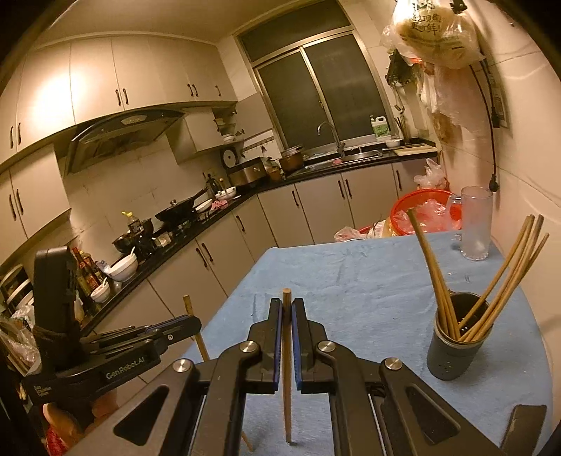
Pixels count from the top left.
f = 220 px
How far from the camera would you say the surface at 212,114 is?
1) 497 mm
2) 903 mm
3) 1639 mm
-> 3
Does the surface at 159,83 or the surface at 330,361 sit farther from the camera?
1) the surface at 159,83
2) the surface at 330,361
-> 1
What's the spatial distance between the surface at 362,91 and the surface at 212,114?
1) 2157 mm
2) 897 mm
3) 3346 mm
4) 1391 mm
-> 4
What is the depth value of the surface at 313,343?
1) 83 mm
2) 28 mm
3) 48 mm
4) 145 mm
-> 1
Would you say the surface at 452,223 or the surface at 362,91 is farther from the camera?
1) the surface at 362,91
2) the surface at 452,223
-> 1
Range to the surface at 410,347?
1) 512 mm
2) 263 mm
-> 2
